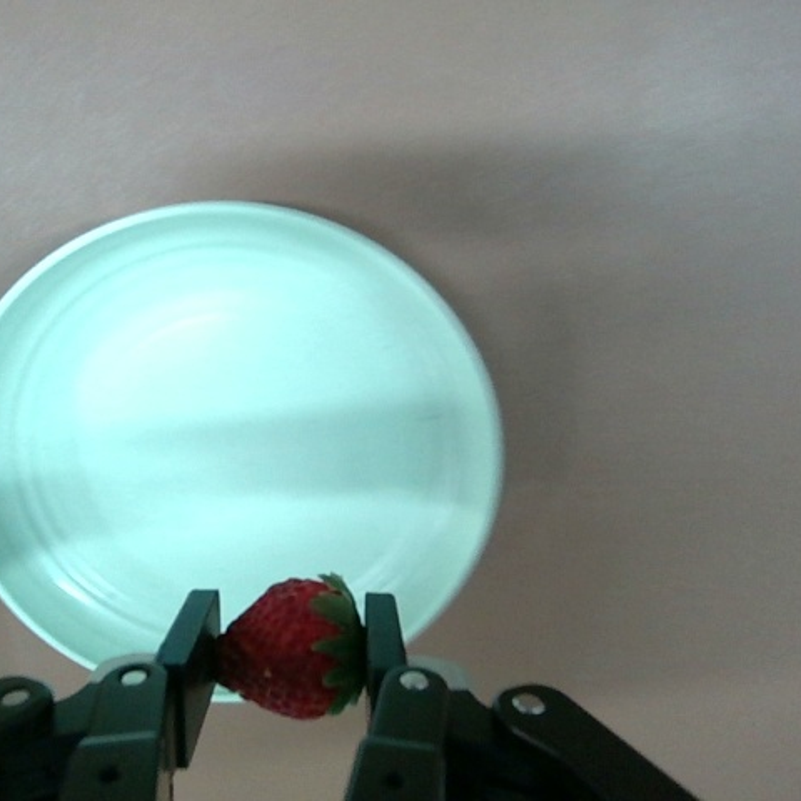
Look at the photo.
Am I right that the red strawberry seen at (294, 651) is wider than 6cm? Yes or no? No
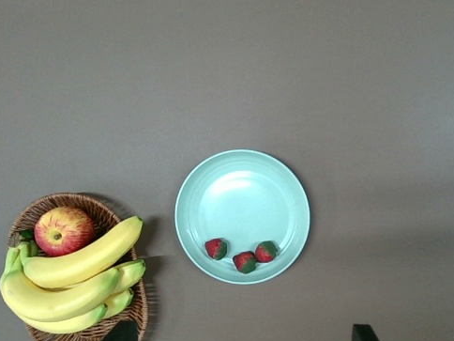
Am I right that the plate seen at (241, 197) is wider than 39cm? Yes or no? No
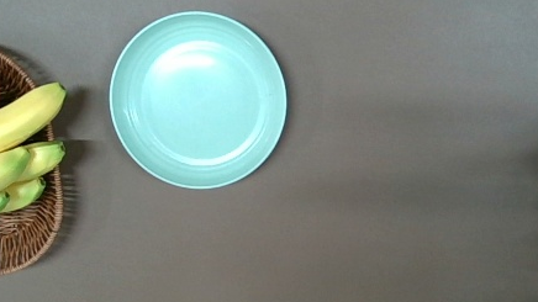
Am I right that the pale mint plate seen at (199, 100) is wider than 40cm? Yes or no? No
